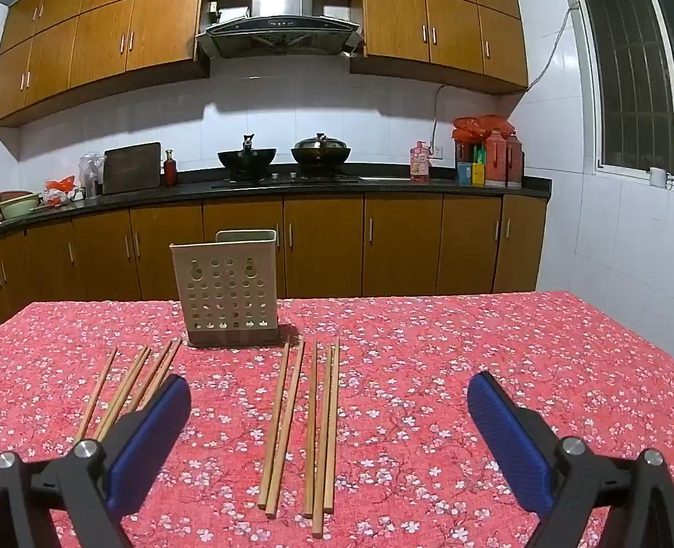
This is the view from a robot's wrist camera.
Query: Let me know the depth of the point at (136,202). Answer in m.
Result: About 1.361 m.
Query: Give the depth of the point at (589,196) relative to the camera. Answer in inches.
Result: About 54.2 in.
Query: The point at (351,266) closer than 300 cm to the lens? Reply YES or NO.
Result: YES.
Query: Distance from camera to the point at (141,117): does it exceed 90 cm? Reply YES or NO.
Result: YES.
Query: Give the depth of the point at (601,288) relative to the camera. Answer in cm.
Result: About 133.2 cm.
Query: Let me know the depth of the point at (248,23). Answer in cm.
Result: About 129.0 cm.
